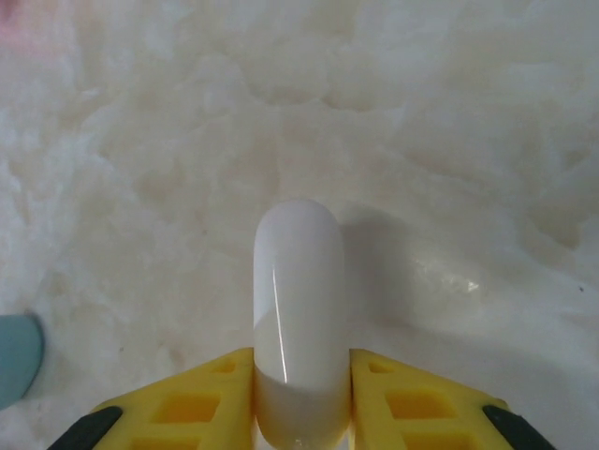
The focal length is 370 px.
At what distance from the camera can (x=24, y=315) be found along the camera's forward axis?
21.5 cm

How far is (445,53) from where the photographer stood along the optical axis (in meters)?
0.110

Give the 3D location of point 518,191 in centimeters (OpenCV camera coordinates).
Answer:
(5.9, -1.0, 9.9)

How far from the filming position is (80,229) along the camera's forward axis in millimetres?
194

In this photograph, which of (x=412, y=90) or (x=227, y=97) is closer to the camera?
(x=412, y=90)

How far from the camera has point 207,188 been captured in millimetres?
153

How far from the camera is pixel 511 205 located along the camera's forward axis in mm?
99

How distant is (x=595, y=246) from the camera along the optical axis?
90mm

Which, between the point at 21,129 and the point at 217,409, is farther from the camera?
the point at 21,129

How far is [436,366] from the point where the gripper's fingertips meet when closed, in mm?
41

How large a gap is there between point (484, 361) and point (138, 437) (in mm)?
87

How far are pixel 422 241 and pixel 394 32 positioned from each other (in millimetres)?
68

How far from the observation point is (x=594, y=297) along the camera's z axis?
0.089 metres

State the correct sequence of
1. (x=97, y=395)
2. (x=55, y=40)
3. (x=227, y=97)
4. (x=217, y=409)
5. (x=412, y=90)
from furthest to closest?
(x=55, y=40)
(x=97, y=395)
(x=227, y=97)
(x=412, y=90)
(x=217, y=409)

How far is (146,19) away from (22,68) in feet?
0.389

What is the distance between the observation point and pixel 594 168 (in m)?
0.091

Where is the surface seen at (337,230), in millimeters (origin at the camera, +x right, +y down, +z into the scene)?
(9, 0, 85)

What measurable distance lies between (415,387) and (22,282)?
241 mm

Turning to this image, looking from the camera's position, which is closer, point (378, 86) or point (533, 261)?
point (533, 261)

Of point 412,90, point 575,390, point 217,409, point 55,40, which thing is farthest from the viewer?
point 55,40

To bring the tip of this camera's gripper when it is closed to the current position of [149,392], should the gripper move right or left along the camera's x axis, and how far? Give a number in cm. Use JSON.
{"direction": "left", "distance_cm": 2.9}

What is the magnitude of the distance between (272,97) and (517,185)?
0.291 ft

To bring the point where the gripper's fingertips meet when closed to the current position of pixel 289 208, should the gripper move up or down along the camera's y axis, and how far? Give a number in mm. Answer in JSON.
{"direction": "up", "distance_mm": 40}

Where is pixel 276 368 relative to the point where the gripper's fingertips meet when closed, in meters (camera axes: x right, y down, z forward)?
(-0.005, -0.007, -0.019)

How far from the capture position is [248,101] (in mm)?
145

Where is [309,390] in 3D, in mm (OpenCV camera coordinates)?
(2, 32, 73)

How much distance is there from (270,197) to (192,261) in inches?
1.80
